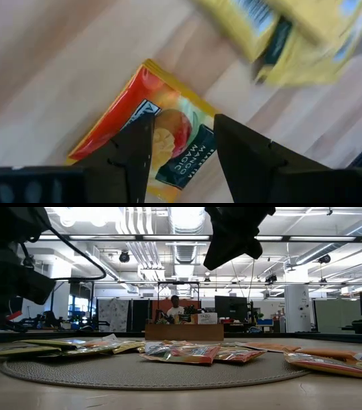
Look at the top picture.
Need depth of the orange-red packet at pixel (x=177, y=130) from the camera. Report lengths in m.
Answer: 0.101
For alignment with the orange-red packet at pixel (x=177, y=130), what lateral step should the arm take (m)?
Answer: 0.004 to the left
